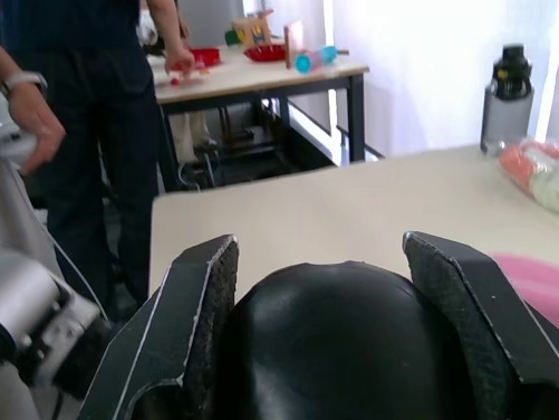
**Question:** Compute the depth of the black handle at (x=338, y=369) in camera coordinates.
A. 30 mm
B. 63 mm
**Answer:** B

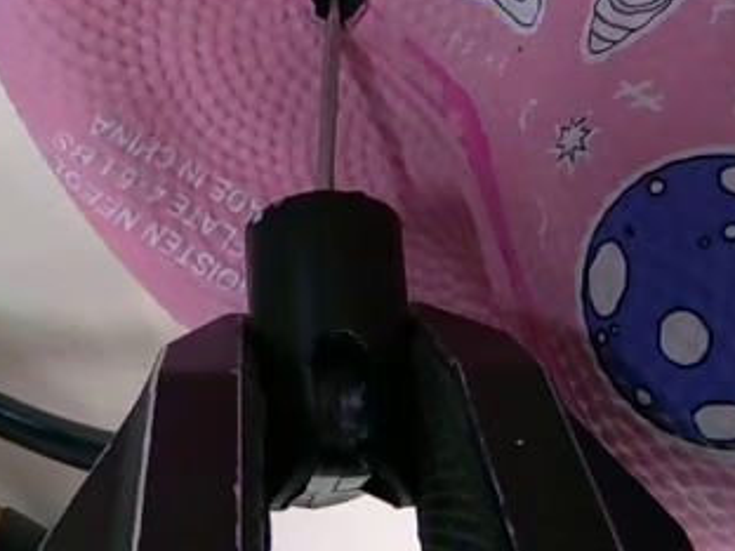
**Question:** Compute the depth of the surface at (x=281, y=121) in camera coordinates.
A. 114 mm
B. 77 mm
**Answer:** A

